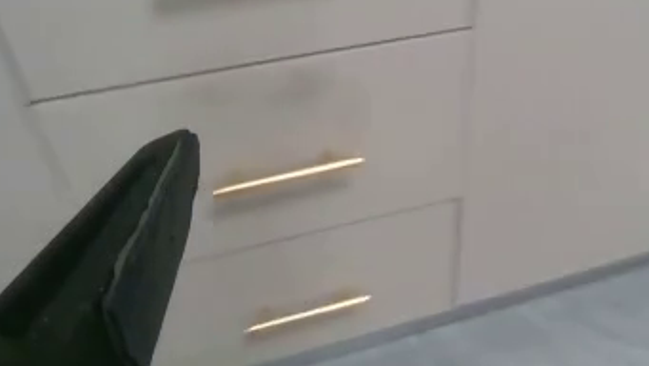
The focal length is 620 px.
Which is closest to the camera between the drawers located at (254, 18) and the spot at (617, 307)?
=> Looks like the drawers located at (254, 18).
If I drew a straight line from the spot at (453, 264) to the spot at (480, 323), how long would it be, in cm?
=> That's roughly 13.4 cm.
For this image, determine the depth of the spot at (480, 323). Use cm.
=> Depth: 94.1 cm.
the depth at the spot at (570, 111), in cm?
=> Depth: 73.1 cm.
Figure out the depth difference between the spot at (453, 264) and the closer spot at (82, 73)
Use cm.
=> by 32.8 cm
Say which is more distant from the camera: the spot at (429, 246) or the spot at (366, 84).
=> The more distant is the spot at (429, 246).
